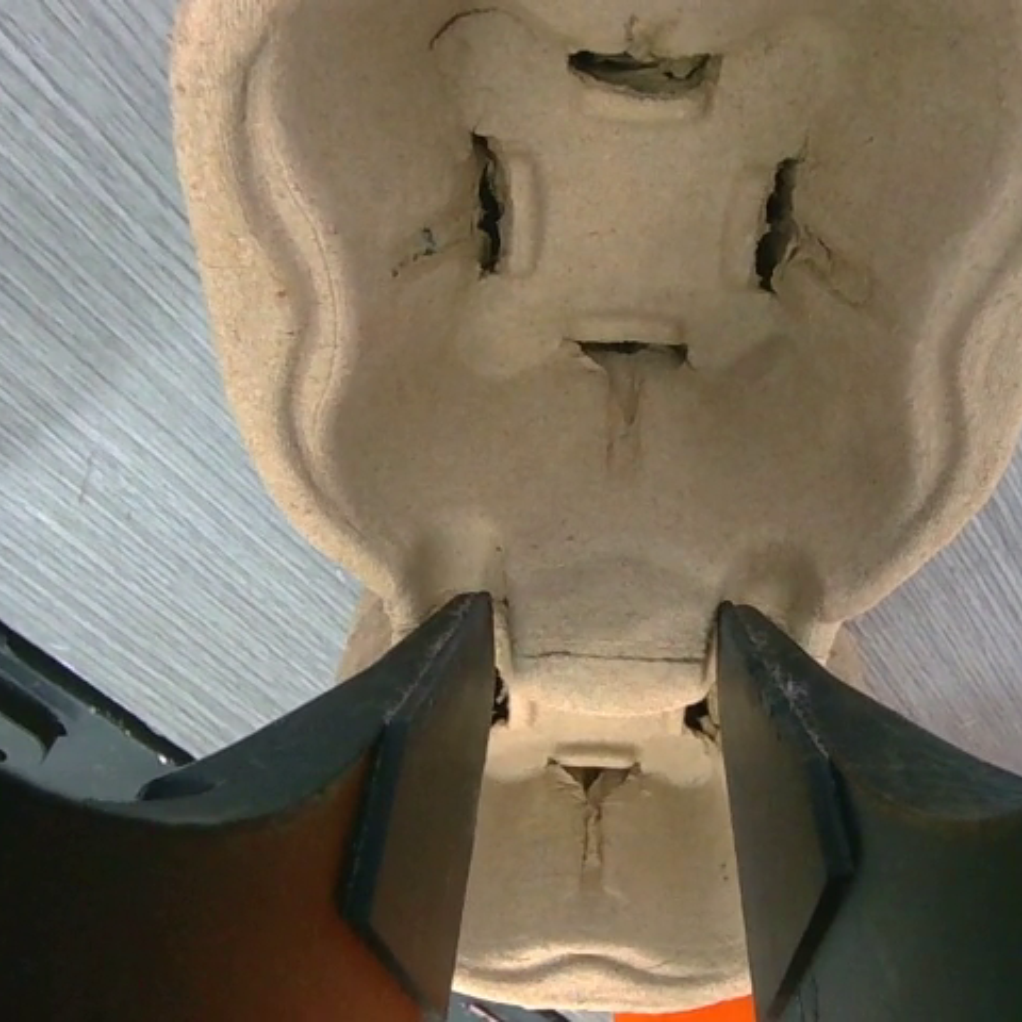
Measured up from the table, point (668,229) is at 4.1 cm.
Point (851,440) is 7.0 cm above the table.
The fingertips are 7.5 cm off the table.
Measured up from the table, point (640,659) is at 7.7 cm.
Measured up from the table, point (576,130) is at 4.1 cm.
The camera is 18.8 cm above the table.
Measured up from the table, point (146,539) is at 0.0 cm.
